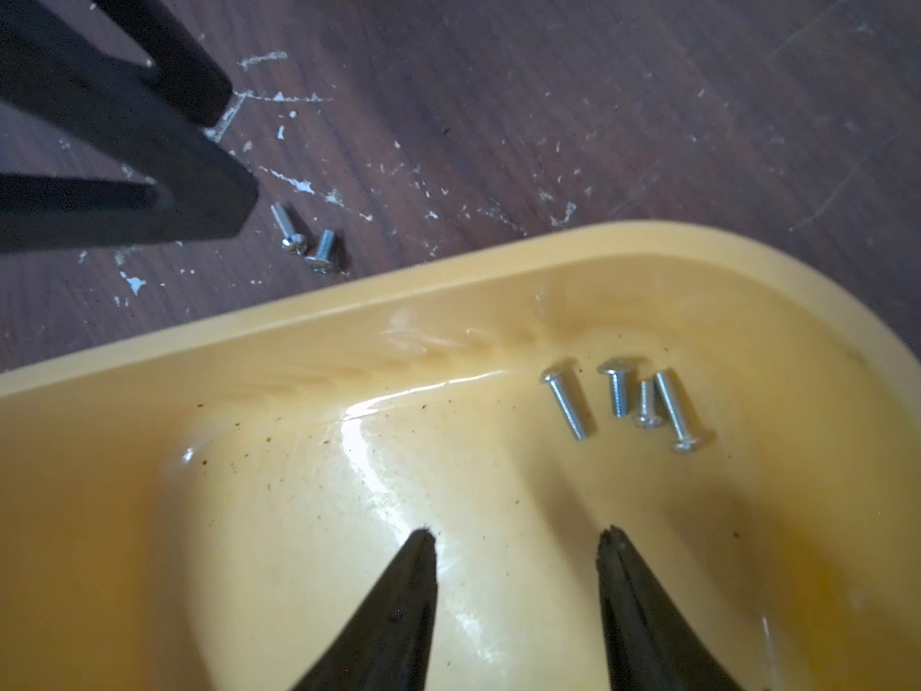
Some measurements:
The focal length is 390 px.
1. What horizontal-and-vertical displacement aligns the gripper with the screw at pixel (551, 377) (mm)? No need to be exact. Number only. Count right and up as positive.
13, 18
2. What's the approach-axis offset to the screw at pixel (551, 377) from the fingertips (mm)? No need to be exact. Number only.
50
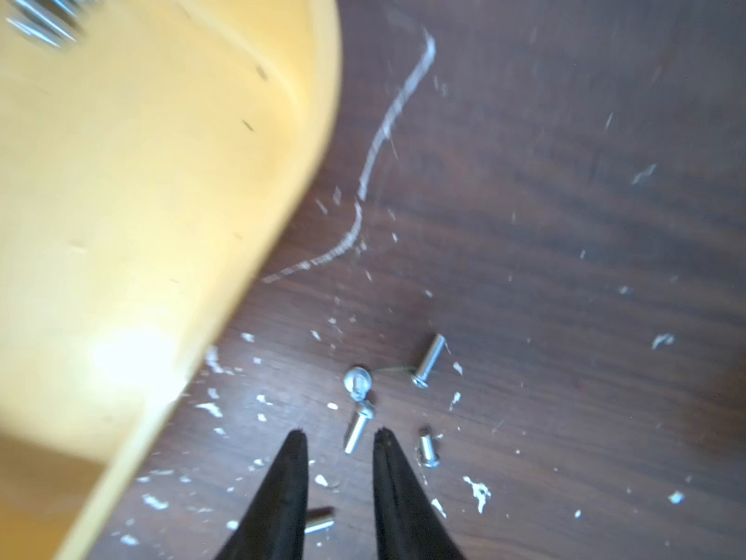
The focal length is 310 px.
3. What horizontal-and-vertical displacement aligns the gripper with the shallow yellow plastic storage box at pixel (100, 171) (mm)? No need to be exact. Number only. Count right and up as positive.
-104, 64
4. What's the approach-axis offset to the shallow yellow plastic storage box from the fingertips (mm)? No need to be exact. Number only.
78
